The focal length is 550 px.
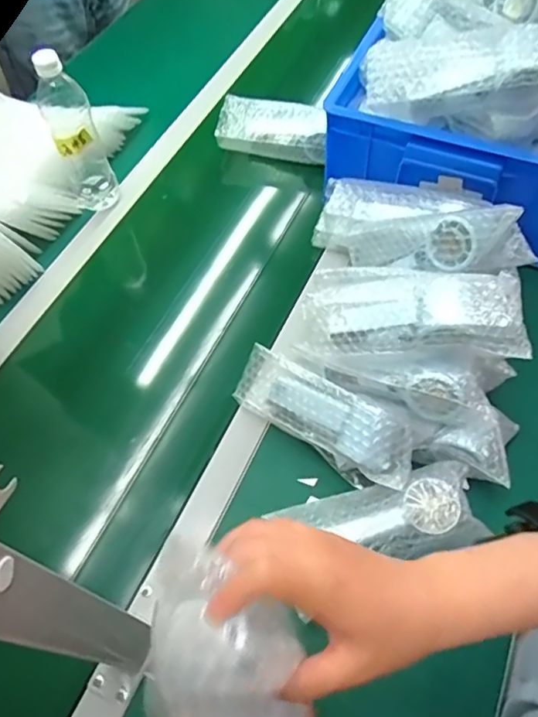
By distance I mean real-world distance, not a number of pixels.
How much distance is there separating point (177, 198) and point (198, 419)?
0.872 m

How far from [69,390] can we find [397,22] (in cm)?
70.9

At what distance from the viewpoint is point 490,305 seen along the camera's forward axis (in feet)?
1.653

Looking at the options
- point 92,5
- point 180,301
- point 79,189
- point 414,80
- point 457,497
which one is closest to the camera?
point 457,497

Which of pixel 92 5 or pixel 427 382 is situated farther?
pixel 92 5

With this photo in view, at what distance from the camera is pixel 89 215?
0.828 metres

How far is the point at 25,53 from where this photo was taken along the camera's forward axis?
3.642 feet

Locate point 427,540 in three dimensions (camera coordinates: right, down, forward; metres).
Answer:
(0.145, 0.165, 0.500)

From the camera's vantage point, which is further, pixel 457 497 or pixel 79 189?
pixel 79 189

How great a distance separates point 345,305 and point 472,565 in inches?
11.67

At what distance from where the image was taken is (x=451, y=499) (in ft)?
1.685

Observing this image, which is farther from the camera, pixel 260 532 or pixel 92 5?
pixel 92 5

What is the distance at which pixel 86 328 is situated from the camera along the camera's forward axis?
92.7 cm

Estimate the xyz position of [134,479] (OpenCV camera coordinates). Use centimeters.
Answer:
(-14.6, 13.2, 59.4)

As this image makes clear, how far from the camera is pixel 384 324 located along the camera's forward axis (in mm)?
547

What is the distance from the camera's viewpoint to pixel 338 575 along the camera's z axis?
27.4 cm

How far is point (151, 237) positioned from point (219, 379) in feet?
2.755

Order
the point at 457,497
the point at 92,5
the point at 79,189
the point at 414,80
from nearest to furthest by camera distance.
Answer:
the point at 457,497 < the point at 414,80 < the point at 79,189 < the point at 92,5

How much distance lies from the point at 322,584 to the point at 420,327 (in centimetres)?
31.7

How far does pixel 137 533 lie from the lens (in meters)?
0.571

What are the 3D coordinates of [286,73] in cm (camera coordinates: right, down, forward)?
(4.8, -79.4, 153.2)

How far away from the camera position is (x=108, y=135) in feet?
2.779

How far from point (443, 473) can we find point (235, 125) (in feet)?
1.999
